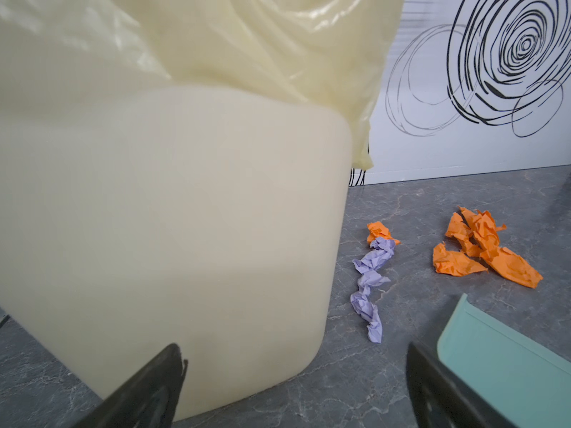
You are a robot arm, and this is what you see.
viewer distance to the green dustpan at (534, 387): 0.198 meters
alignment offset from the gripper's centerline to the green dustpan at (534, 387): right by 0.200 meters, then down by 0.119 meters
